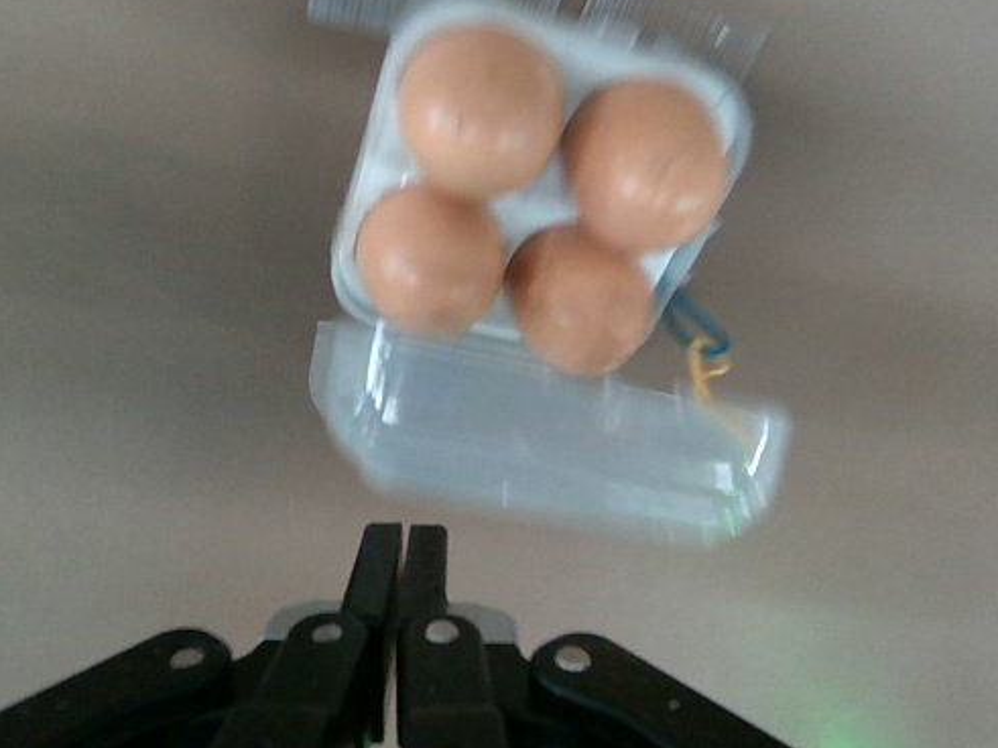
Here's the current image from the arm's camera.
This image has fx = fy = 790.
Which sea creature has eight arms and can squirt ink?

An octopus

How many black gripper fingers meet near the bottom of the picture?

Two black fingers meet there, side by side.

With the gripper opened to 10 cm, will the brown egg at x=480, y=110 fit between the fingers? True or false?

True

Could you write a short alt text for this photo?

A robot gripper points toward an open clear plastic carton holding four brown eggs on a plain surface.

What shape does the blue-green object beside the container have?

A small loop

